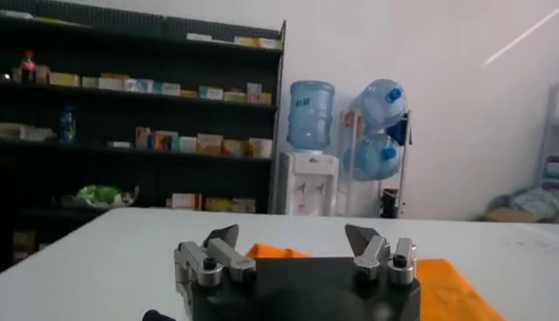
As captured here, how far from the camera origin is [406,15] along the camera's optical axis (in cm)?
199.5

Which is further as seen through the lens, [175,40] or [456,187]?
[456,187]

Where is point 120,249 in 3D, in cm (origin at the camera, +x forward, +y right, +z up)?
(42.9, -24.4, -12.9)

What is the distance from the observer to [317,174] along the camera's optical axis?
1625 millimetres

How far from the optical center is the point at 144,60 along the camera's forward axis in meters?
1.753

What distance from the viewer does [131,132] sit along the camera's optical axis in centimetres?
180.9

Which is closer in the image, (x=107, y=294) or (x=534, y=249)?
(x=107, y=294)

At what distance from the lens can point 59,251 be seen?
0.404m

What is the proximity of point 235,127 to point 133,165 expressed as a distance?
2.268 ft

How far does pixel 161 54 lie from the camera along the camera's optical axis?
173.8 cm

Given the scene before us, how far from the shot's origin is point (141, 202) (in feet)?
6.059

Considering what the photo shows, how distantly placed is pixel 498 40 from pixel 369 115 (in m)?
1.333

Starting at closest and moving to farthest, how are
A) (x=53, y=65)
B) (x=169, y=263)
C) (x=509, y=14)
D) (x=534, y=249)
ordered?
1. (x=169, y=263)
2. (x=534, y=249)
3. (x=53, y=65)
4. (x=509, y=14)

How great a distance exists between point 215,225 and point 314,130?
120.6 cm

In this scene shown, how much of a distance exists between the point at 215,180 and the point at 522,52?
2.457 m

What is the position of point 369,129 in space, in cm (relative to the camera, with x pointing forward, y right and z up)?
(177.3, 53.7, 20.8)

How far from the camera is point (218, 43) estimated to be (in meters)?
1.538

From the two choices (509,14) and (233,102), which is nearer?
(233,102)

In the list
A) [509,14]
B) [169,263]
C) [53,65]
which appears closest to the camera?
[169,263]

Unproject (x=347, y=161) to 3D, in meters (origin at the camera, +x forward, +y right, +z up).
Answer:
(1.784, 0.404, 0.008)

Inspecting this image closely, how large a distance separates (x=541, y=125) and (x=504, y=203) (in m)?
0.676

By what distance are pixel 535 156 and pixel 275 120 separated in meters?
2.139

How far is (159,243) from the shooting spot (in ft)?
1.514
